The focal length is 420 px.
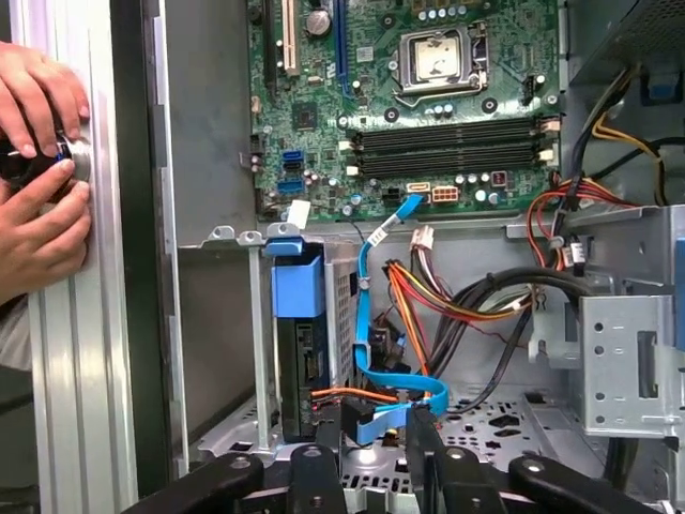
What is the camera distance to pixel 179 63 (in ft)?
0.89

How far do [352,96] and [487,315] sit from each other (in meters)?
0.20

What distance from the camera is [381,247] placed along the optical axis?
35.8cm

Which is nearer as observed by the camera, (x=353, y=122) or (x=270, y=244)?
(x=270, y=244)

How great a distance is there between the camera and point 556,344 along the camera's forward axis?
282mm

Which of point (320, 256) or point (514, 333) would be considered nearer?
point (320, 256)

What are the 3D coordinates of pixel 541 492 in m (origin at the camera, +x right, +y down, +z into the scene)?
(0.047, 0.054, 0.099)

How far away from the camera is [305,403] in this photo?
218 millimetres

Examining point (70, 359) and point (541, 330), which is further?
point (70, 359)

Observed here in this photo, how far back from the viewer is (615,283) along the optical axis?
231 mm

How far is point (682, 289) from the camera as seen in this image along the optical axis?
0.555 feet

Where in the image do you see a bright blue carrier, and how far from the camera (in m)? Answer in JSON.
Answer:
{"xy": [297, 292], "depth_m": 0.216}

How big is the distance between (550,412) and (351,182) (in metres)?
0.23

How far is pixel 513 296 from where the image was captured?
318 millimetres

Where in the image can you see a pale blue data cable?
[363, 316]

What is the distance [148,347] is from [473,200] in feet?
0.82

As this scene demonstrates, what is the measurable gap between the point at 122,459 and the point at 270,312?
0.33 metres

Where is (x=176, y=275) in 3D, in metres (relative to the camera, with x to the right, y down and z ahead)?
(-0.086, 0.007, 0.219)

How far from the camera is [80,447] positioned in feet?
1.44
